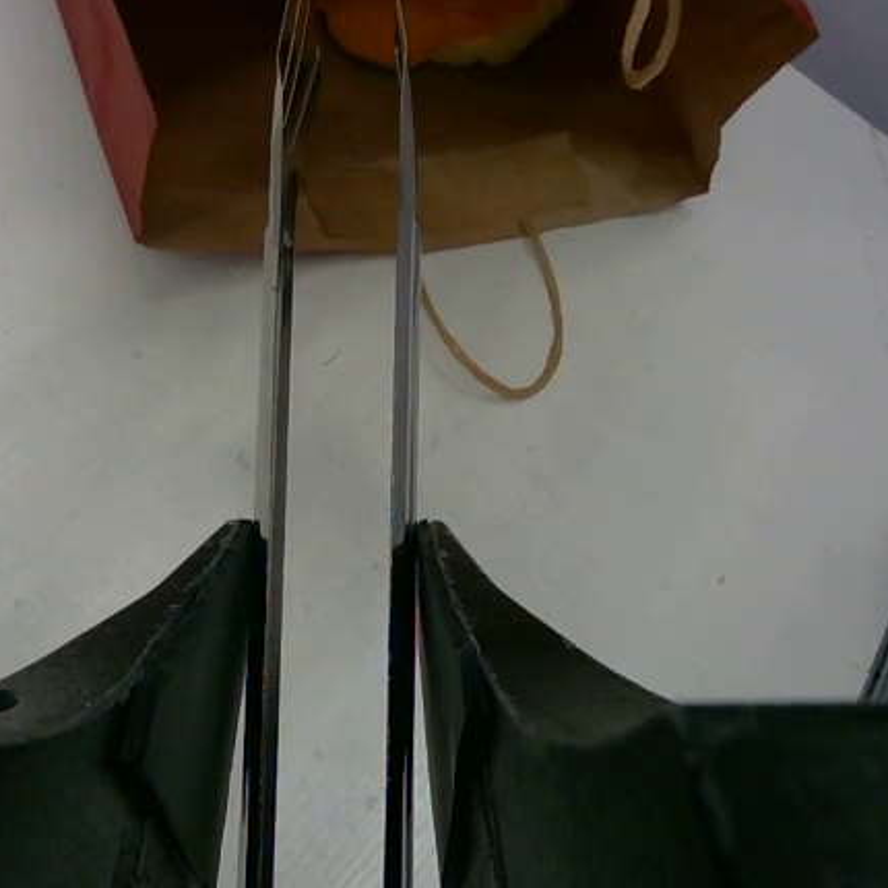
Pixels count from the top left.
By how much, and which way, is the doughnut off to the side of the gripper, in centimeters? 5.0 cm to the right
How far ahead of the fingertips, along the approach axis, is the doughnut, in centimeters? approx. 31.6 cm
